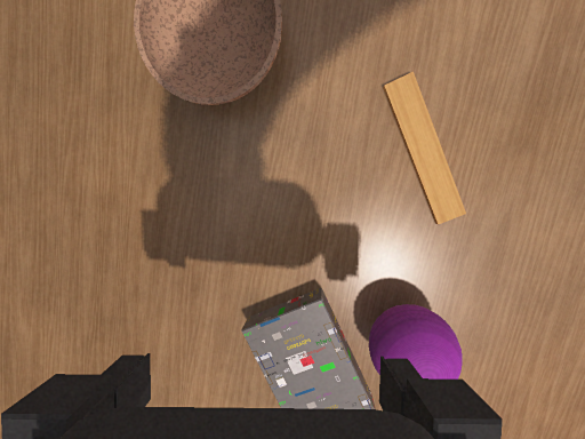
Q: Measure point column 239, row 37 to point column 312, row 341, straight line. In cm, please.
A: 22
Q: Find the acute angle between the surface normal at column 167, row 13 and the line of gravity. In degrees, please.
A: 44
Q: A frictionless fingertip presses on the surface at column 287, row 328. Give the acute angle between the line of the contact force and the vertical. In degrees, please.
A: 0
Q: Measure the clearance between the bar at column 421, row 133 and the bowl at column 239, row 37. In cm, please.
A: 7
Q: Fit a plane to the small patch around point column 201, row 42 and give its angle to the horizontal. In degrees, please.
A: 0
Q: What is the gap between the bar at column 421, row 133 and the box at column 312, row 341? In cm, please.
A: 10
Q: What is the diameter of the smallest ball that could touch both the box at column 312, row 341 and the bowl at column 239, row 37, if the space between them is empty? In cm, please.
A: 14
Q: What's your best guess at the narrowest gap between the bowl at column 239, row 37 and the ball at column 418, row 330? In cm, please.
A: 17
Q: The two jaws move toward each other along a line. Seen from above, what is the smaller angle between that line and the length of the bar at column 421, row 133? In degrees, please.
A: 65
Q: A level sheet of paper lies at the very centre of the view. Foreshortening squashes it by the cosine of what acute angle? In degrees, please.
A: 10
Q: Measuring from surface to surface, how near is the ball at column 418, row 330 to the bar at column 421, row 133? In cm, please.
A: 6
